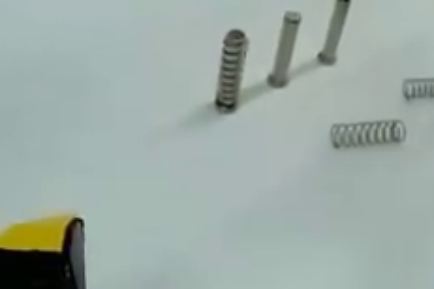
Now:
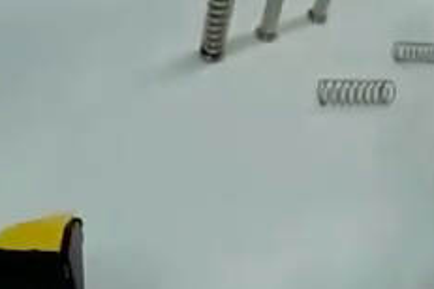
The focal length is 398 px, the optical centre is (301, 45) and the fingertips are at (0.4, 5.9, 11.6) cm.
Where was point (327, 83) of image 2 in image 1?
[340, 127]
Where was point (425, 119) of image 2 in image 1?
out of view
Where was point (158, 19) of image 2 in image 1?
[169, 69]
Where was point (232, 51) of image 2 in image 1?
[245, 100]
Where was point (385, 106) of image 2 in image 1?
[397, 144]
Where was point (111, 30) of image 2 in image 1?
[126, 84]
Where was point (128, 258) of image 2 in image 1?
out of view
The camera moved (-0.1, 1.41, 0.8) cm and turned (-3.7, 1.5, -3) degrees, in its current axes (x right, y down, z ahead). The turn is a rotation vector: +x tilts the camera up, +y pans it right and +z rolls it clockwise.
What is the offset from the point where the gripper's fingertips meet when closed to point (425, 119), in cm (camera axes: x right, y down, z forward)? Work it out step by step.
In image 1: out of view, so can't triangulate
Depth ≈ 26.4 cm
Right of the camera ≈ 8.6 cm
Down from the camera ≈ 5.1 cm
Offset = (right, down, depth) − fingertips = (8.6, 5.1, 26.4) − (0.4, 5.9, 11.6) = (8.2, -0.8, 14.8) cm
Between the fingers? no
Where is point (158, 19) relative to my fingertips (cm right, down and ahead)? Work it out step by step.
In image 1: (169, 69)
Lens distortion: too large to triangulate
Depth ≈ 27.1 cm
Right of the camera ≈ -10.2 cm
Down from the camera ≈ -1.8 cm
Offset = (right, down, depth) − fingertips = (-10.2, -1.8, 27.1) − (0.4, 5.9, 11.6) = (-10.6, -7.7, 15.5) cm
Between the fingers? no
